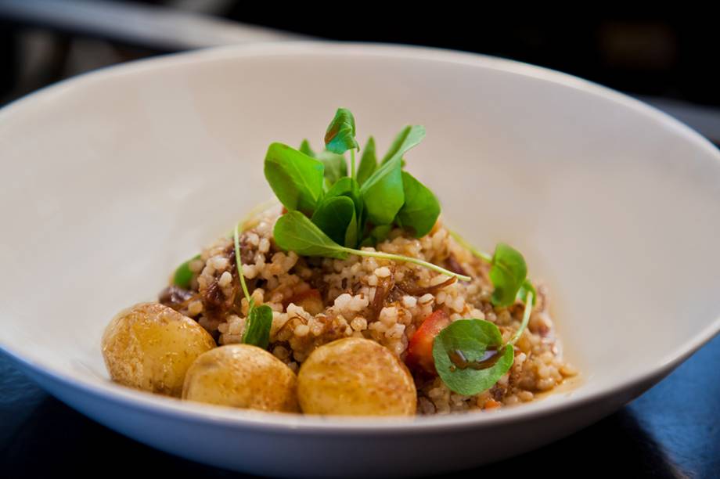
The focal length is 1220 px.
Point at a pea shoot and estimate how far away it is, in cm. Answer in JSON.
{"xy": [349, 196], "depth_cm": 34.7}
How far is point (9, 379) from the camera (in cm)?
33.8
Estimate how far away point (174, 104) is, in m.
0.434
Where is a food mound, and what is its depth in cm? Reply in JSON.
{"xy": [345, 300], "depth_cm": 32.7}
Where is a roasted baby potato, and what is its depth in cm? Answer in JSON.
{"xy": [355, 381], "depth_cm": 28.9}
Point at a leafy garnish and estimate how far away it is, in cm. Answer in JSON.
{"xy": [325, 246], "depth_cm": 33.8}
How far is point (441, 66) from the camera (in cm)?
44.8
